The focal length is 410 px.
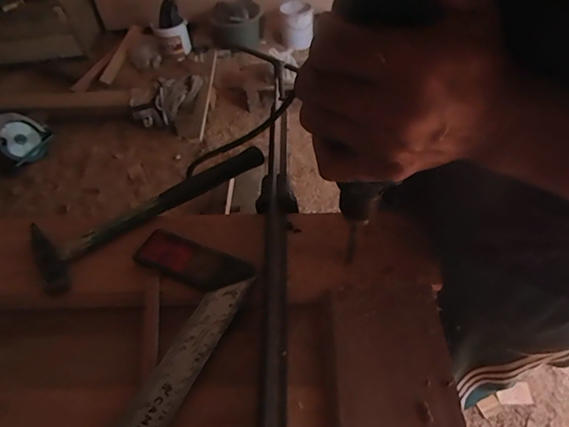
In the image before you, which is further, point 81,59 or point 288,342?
point 81,59

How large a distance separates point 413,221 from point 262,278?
167 mm

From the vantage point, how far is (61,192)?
1550mm

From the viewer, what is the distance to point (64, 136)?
1.729 m

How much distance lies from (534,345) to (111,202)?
4.790ft

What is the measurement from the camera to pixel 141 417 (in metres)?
0.328

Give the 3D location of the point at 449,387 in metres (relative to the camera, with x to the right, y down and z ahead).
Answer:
(0.139, 0.146, 0.340)

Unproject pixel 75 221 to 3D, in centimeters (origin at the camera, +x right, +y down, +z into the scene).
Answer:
(-72.6, 2.7, 147.6)

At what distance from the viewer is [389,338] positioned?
1.209 feet

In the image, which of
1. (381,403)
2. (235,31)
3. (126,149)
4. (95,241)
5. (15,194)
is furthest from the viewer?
(235,31)

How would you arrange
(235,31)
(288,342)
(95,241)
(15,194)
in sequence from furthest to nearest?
(235,31), (15,194), (95,241), (288,342)

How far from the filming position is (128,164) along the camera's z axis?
168.2 cm

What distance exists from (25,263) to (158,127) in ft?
4.894

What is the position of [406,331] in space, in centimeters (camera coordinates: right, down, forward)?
(11.2, 10.7, 37.1)

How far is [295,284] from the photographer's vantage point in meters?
0.408

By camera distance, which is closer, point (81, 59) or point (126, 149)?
point (126, 149)

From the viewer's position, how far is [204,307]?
389 millimetres

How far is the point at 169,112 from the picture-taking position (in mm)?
1738

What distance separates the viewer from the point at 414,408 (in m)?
0.330

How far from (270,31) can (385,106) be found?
7.115 feet

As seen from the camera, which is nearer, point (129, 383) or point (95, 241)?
point (129, 383)

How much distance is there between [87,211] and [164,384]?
1342 mm

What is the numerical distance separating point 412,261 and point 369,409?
148mm
